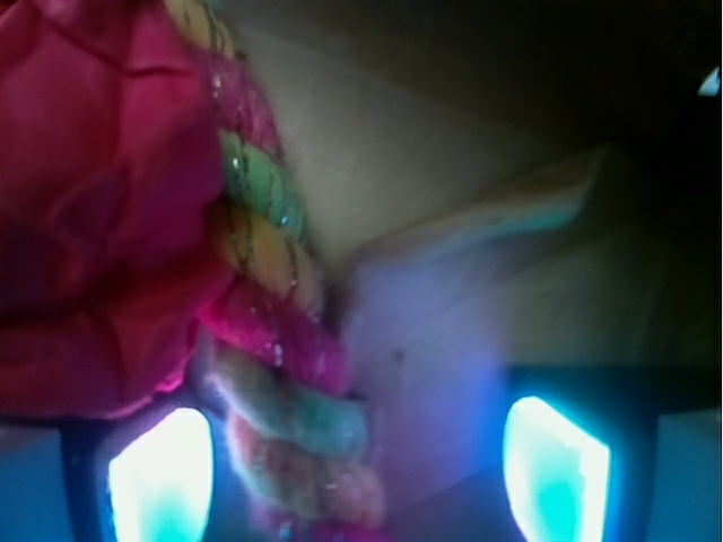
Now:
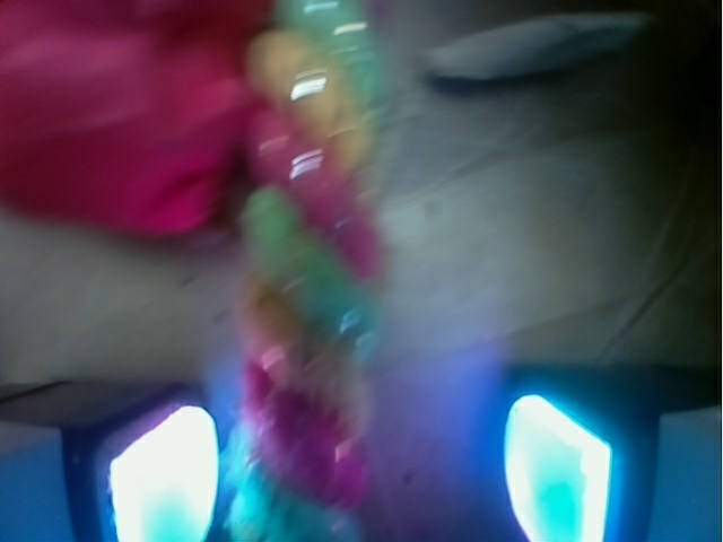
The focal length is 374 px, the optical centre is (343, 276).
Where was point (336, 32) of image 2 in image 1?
moved
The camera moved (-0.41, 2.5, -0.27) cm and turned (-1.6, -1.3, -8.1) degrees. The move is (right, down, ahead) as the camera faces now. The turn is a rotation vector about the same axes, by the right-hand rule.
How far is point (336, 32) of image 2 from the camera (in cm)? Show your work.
Match in image 1: it moved, so can't triangulate
Depth by eye ≈ 5.9 cm
